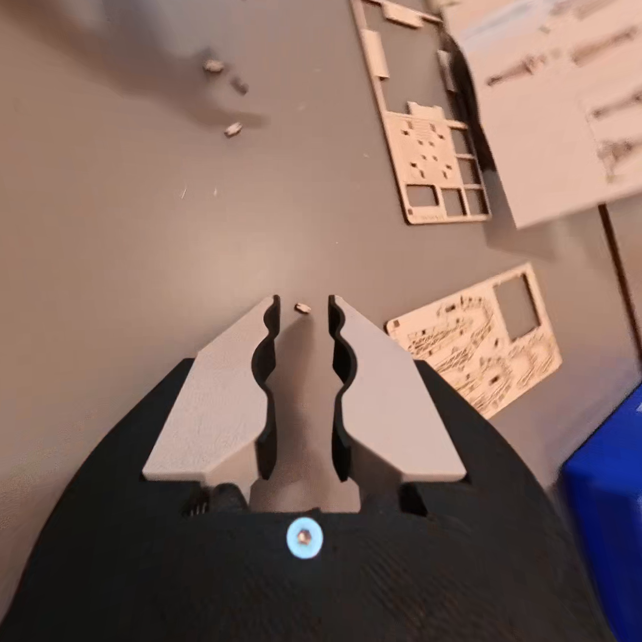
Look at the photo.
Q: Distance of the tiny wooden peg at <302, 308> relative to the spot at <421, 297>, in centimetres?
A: Approx. 9.0 centimetres.
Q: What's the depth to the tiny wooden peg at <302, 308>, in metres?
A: Approx. 0.165 metres.
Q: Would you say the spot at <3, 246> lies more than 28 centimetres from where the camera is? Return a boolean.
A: False
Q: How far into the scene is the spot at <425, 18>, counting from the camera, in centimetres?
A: Approx. 24.8 centimetres.
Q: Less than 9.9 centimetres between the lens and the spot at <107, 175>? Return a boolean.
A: False
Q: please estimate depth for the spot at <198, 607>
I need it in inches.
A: Approx. 1.6 inches.
